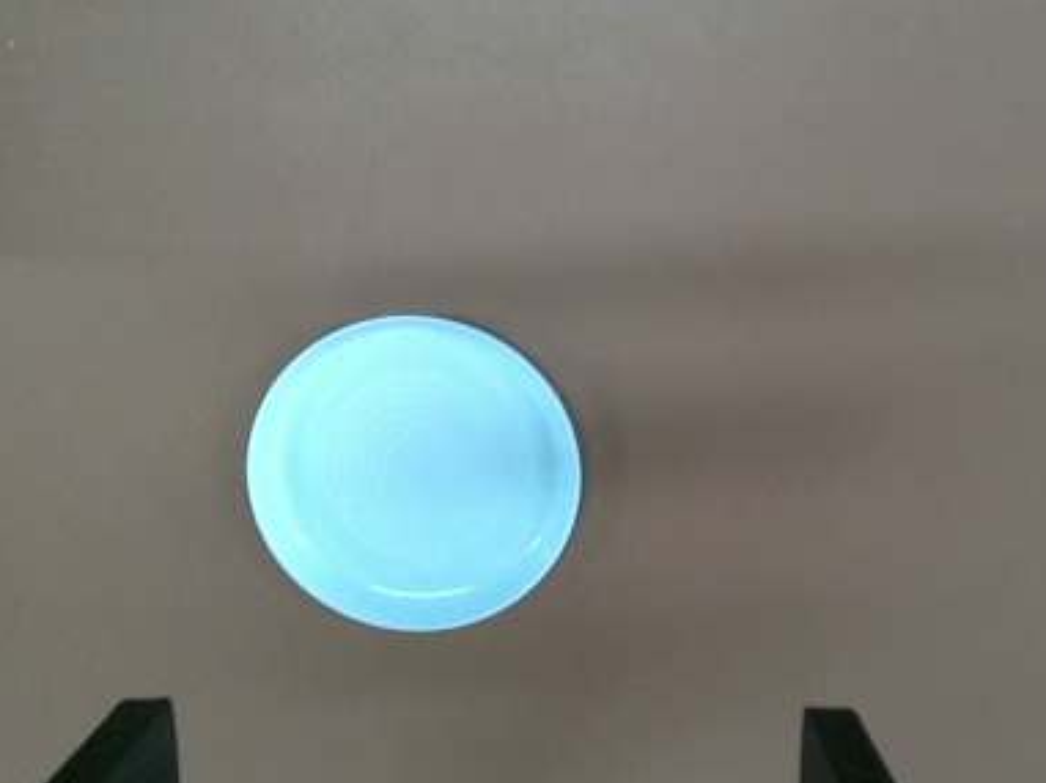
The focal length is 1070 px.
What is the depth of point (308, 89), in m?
0.563
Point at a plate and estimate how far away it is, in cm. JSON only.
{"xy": [413, 476], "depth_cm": 60.7}
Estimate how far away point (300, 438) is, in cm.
60.0
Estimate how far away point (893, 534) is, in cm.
61.7
